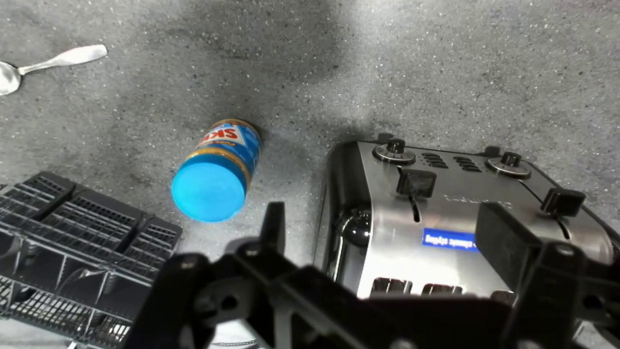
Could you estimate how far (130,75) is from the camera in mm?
429

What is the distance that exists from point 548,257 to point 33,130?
1.855ft

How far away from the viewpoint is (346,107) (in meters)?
0.44

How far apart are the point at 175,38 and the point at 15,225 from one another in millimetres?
272

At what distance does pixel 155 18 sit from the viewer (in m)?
0.40

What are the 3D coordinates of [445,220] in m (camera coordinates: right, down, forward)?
(0.116, 0.039, 0.310)

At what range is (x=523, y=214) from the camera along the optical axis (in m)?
0.34

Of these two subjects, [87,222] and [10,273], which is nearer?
[10,273]

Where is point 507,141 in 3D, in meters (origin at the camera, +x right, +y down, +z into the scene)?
(0.253, -0.045, 0.463)

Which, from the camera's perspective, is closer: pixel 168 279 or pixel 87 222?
pixel 168 279

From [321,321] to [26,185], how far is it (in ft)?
1.69

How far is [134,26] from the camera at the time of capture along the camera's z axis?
40.4 cm

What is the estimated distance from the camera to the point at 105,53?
0.42m

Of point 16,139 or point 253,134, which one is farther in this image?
point 16,139

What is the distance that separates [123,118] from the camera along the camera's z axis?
453mm

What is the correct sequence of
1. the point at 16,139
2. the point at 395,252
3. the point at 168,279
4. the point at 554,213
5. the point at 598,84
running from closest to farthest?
the point at 168,279, the point at 395,252, the point at 554,213, the point at 598,84, the point at 16,139

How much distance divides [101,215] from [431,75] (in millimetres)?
457

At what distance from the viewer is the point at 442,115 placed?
0.45 meters

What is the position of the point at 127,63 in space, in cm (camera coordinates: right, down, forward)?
(-22.0, -13.4, 42.2)

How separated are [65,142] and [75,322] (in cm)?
22.8

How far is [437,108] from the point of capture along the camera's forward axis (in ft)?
1.45

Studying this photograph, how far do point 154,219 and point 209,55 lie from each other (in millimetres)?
253

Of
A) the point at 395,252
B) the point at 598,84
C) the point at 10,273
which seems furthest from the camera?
the point at 598,84
